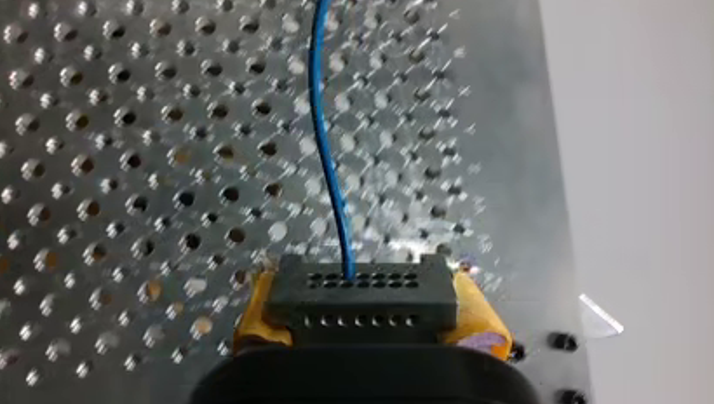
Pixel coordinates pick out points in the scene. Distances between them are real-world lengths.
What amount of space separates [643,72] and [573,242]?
0.355ft

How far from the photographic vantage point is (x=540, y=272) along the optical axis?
27.3 centimetres

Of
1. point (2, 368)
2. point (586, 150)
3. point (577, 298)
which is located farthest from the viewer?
point (586, 150)

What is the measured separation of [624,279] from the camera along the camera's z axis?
301 millimetres

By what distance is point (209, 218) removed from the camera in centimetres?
24.2

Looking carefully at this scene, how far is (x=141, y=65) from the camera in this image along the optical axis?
9.41 inches

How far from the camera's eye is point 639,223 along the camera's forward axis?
0.305 metres

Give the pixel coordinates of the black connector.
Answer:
(361,296)

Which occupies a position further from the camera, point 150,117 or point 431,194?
point 431,194

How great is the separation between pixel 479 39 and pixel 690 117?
14.4 centimetres

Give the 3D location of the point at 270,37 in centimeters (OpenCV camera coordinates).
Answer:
(-4.1, -7.8, 25.2)

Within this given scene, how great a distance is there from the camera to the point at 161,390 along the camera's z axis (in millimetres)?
231

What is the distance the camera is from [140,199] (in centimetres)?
23.5

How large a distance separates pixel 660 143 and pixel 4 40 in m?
0.341

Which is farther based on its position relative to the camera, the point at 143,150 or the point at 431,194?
the point at 431,194

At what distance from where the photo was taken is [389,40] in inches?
10.39

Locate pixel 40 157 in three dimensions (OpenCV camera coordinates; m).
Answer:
(-0.137, -0.019, 0.228)

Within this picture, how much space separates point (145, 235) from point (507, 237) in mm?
176
